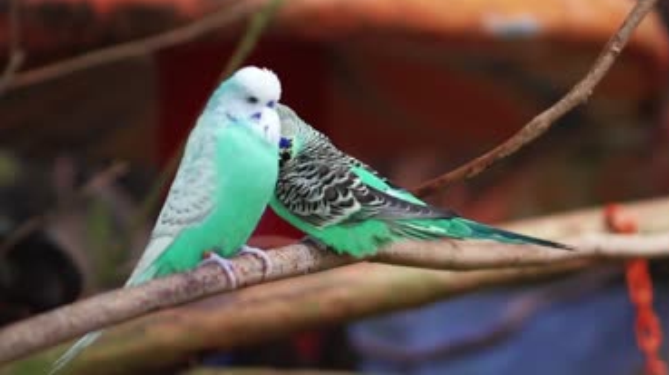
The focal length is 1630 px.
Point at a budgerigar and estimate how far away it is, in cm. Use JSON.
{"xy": [358, 200], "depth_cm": 67.3}
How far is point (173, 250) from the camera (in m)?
0.640
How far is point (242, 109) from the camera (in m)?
0.628
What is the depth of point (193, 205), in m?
0.638
